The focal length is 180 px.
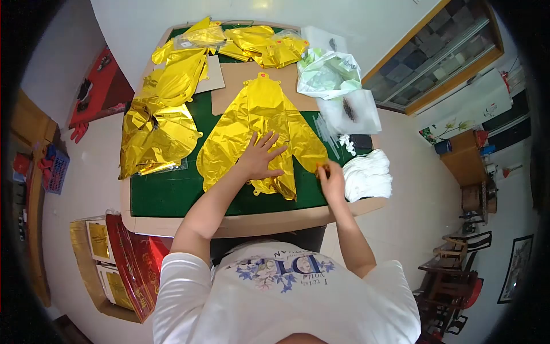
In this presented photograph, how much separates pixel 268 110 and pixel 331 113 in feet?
0.774

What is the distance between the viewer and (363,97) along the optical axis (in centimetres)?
64.3

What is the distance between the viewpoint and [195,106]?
0.494 metres

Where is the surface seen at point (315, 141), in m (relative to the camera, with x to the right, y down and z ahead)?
(0.128, -0.094, 0.566)

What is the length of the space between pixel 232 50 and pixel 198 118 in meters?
0.353

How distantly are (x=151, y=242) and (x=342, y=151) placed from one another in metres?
0.888

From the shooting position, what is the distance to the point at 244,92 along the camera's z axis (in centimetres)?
54.0

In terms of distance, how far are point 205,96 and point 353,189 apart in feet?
1.798

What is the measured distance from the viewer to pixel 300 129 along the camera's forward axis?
22.26 inches

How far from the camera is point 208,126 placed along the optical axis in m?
0.485

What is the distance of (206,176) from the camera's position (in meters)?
0.457

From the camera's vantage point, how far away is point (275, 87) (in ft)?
1.849

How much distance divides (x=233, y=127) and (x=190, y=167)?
0.174 m

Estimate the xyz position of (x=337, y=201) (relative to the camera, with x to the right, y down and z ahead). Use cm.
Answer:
(16.1, 8.3, 44.2)

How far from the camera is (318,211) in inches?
20.11

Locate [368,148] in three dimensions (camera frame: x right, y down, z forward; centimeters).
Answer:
(35.8, -8.2, 61.9)

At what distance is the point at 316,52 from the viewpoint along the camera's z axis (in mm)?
570

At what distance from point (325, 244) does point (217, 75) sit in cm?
75.1
